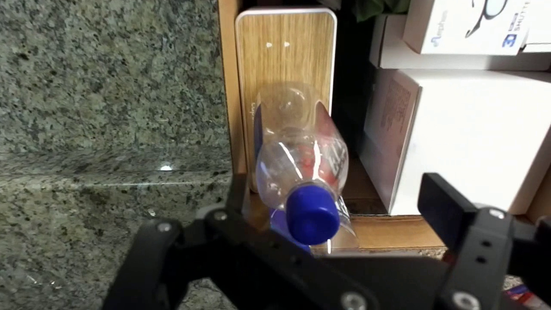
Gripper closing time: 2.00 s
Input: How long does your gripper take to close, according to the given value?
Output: 2.00 s
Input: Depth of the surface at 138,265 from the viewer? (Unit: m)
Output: 0.090 m
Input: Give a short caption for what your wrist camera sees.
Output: Gripper above a blue-capped clear bottle
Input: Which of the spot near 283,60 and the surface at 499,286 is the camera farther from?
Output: The spot near 283,60
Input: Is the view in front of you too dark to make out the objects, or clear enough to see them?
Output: Clear enough to see them
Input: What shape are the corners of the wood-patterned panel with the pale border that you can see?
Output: Rounded
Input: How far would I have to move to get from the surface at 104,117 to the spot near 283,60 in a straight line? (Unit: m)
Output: 0.350 m
